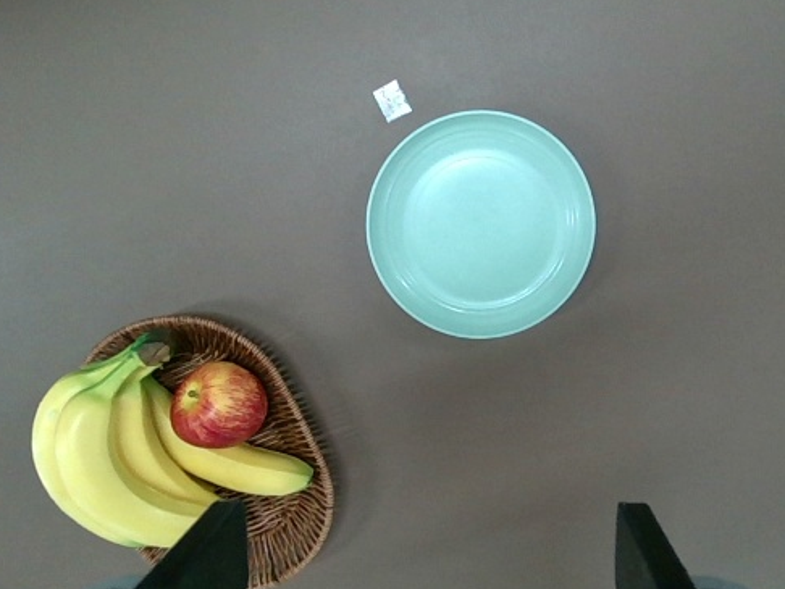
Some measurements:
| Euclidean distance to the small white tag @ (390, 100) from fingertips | 17.4 in. |
